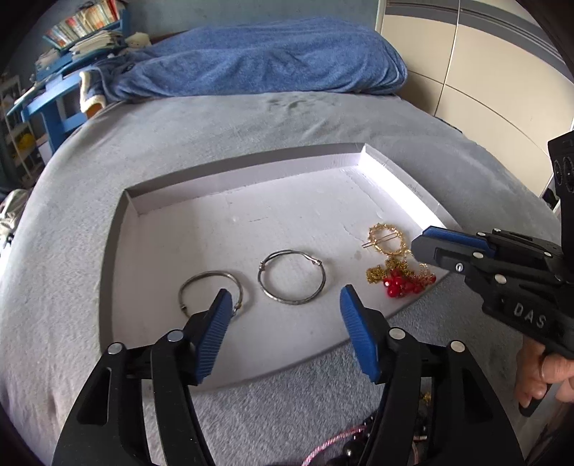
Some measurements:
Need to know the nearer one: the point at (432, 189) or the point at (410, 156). point at (432, 189)
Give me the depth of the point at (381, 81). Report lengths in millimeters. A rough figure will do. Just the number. 695
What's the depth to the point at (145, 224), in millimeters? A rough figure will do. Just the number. 190
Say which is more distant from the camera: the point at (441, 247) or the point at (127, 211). point at (127, 211)
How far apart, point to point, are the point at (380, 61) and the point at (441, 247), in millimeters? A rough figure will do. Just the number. 956
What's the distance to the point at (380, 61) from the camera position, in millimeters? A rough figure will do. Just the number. 641
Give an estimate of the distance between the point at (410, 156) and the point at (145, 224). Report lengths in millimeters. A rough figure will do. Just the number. 429
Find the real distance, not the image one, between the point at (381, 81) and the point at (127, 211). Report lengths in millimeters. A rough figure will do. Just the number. 982
